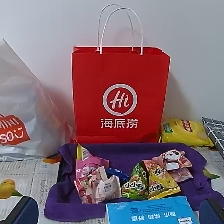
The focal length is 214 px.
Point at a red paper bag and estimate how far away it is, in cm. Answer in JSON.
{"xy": [120, 97], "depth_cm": 50.7}
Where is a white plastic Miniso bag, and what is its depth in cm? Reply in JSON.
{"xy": [1, 110], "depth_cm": 42.3}
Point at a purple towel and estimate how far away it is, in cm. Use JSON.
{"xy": [66, 204], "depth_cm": 37.9}
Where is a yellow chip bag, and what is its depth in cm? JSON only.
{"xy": [184, 132], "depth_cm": 62.0}
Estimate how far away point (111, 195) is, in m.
0.422
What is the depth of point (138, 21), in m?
0.531
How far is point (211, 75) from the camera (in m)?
0.646
